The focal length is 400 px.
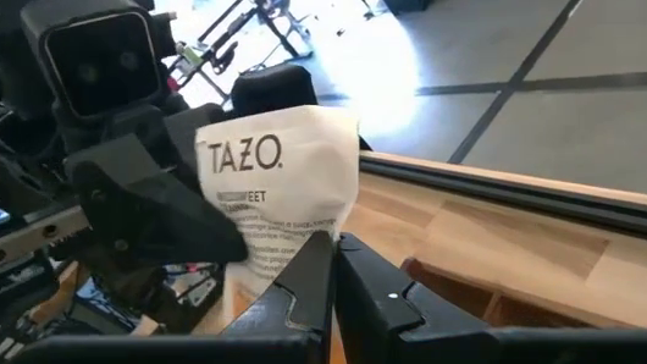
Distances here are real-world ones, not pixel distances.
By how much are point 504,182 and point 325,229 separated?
36.4 cm

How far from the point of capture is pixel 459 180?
464 millimetres

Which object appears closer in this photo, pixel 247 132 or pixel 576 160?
pixel 247 132

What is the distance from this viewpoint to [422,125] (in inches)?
84.91

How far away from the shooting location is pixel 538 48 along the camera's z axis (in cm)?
198.1

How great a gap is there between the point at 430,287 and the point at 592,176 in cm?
125.7

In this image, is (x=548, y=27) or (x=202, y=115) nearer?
(x=202, y=115)

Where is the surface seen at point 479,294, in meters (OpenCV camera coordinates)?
(0.124, 0.090, 0.323)

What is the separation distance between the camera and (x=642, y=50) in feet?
5.157

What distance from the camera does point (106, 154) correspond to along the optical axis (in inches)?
5.95

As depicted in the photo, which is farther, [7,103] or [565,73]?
[565,73]

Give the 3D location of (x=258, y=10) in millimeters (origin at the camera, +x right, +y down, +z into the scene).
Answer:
(-704, -1841, 4234)

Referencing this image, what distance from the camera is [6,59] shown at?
0.624ft

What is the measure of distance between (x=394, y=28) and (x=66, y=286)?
9.839 feet

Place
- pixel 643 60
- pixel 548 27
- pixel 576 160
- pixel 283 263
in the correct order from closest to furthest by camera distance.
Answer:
pixel 283 263 < pixel 576 160 < pixel 643 60 < pixel 548 27

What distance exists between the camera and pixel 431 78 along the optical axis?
2.435 meters

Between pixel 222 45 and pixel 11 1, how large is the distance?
14.132 ft

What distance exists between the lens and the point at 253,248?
0.122 metres

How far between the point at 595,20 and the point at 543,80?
1.273 ft

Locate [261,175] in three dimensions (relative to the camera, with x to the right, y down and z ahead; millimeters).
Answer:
(-18, -2, 113)

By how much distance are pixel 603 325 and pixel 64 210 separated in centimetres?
34.6

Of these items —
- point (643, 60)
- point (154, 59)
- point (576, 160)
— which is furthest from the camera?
point (643, 60)

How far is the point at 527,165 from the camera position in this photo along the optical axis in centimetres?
153.4
